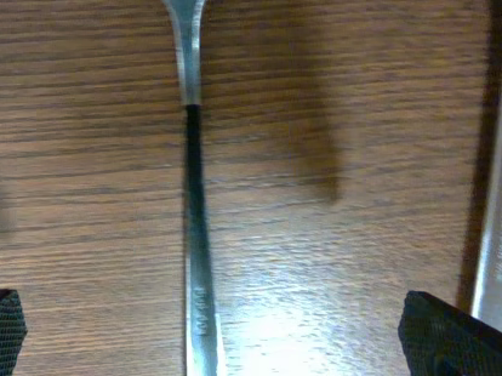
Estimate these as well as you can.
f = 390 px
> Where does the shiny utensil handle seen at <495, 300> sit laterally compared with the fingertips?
9.7 centimetres right
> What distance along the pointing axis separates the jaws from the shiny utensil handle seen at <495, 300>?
3.0 centimetres
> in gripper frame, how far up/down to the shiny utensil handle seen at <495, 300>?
2.5 centimetres down
